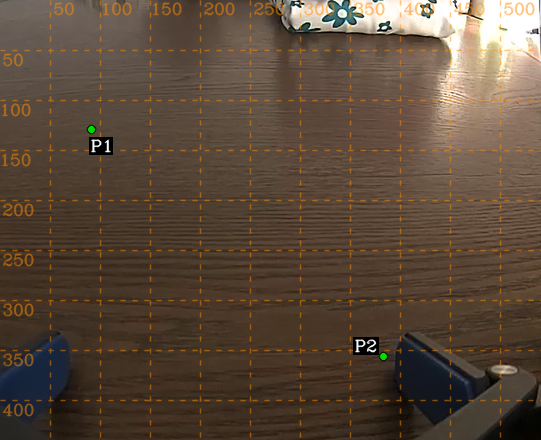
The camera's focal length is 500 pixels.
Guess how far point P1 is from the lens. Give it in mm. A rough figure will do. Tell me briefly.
Somewhere near 277 mm.

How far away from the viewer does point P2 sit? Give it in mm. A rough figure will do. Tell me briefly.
Around 163 mm.

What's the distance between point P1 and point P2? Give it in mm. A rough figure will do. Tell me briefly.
It comes to 208 mm.

